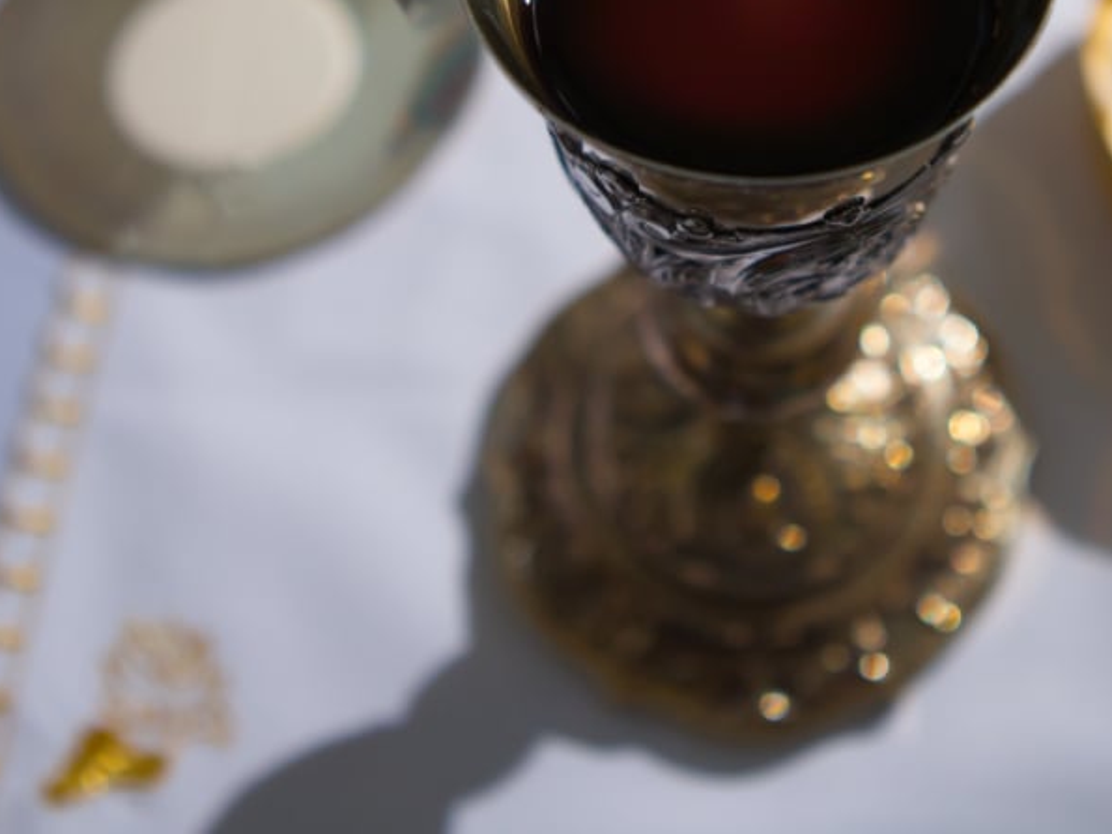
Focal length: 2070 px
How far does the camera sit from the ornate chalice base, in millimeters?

507 mm

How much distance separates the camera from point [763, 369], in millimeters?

470 mm

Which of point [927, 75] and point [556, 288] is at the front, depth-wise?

point [927, 75]

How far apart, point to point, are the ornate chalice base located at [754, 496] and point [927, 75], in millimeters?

157 mm

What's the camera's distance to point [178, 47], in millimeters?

548 mm

